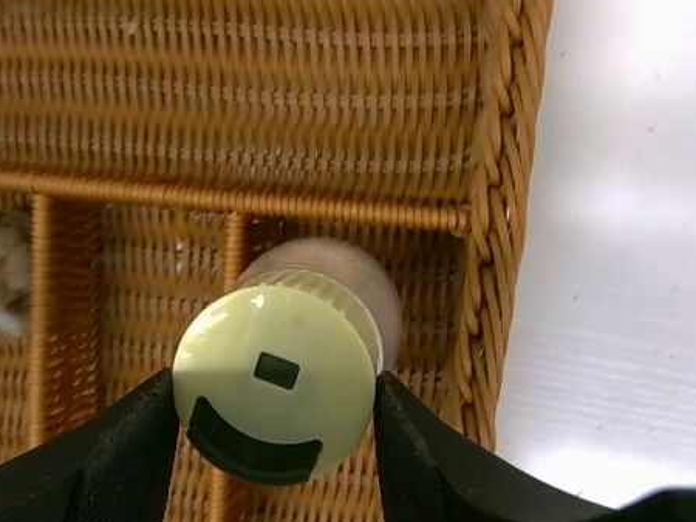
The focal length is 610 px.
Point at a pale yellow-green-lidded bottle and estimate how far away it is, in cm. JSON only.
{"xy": [274, 376], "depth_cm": 13.5}
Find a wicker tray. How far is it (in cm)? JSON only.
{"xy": [511, 170], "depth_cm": 20.7}
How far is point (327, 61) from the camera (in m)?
0.26
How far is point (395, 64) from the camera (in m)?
0.26
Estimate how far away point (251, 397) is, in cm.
13.7
